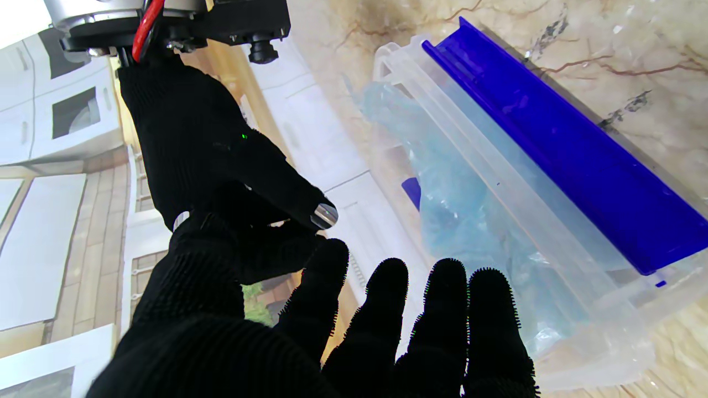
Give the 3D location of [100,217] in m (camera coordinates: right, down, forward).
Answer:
(-0.462, 0.015, 0.564)

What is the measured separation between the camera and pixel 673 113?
11.7 centimetres

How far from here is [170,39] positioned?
0.151 metres

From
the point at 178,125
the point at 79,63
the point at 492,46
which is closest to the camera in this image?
the point at 178,125

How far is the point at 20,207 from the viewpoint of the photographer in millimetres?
577

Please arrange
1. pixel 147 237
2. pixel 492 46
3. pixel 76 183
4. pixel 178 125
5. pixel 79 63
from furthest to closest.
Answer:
pixel 79 63, pixel 76 183, pixel 147 237, pixel 492 46, pixel 178 125

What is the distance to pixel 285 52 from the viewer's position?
0.795m

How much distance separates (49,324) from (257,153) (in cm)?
50.8

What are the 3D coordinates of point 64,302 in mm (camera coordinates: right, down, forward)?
(-428, 141, 452)

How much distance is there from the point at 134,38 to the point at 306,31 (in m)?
0.596

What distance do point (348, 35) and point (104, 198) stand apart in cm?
55.8

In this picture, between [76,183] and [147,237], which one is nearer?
[147,237]

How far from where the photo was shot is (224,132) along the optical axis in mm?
155

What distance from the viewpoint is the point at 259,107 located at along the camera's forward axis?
28.17 inches

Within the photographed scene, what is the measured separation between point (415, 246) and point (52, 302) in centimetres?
56.6

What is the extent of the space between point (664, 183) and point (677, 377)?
109 millimetres

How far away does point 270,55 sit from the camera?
0.596ft

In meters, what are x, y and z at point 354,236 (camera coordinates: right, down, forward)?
(0.015, 0.048, 0.528)

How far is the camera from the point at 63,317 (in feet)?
1.431

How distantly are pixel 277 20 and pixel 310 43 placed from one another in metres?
0.560

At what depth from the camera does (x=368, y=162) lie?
573mm

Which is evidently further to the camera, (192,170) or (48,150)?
(48,150)
